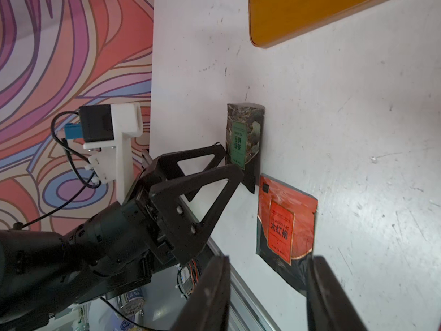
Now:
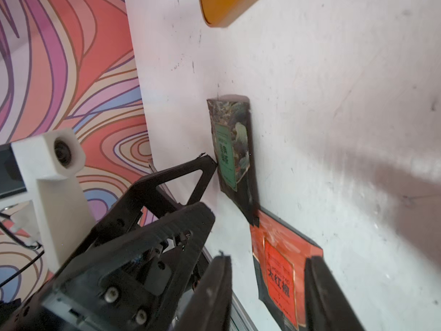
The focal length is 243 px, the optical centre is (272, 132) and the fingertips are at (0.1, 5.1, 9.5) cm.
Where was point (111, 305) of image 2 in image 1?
[179, 214]
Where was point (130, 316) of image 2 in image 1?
[188, 225]
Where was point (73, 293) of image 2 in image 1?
[158, 202]
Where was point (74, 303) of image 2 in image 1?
[157, 208]
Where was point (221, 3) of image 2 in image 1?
[269, 33]
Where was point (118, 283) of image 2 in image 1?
[182, 205]
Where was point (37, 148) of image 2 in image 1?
[127, 110]
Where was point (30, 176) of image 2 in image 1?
[118, 129]
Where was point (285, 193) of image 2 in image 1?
[294, 164]
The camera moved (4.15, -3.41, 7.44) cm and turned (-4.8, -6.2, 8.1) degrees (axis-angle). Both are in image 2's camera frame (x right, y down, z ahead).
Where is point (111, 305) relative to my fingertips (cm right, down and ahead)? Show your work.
In image 1: (179, 214)
Lens distortion: small
Corrected for the turn = (179, 214) rotated by (4.8, 6.2, -8.1) degrees = (220, 199)
Disparity in x = 220 - 111 = 109 px
Pixels from centre = 220 - 272 = -52 px
Depth = (focal length × move right - pixels from centre × move ahead) / disparity = (243 × 4.15 - (-52) × 7.44) / 109 = (1008.45 - (-386.88)) / 109 = 1395.33 / 109 = 12.8 cm
Right of the camera ≈ -8.5 cm
Down from the camera ≈ 8.5 cm
Offset = (right, down, depth) - fingertips = (-8.5, 8.5, 12.8) - (0.1, 5.1, 9.5) = (-8.6, 3.4, 3.3) cm
Is that point where the fingertips would close? no
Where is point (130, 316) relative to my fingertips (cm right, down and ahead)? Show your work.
In image 1: (188, 225)
Lens distortion: small
Corrected for the turn = (188, 225) rotated by (4.8, 6.2, -8.1) degrees = (230, 209)
Disparity in y = 209 - 316 = -107 px
Pixels from centre = 209 - 132 = 77 px
Depth = (focal length × move down - pixels from centre × move ahead) / disparity = (243 × (-3.41) - 77 × 7.44) / (-107) = (-828.63 - 572.88) / (-107) = -1401.51 / (-107) = 13.1 cm
Right of the camera ≈ -7.7 cm
Down from the camera ≈ 9.2 cm
Offset = (right, down, depth) - fingertips = (-7.7, 9.2, 13.1) - (0.1, 5.1, 9.5) = (-7.8, 4.1, 3.6) cm
Is that point where the fingertips would close? no
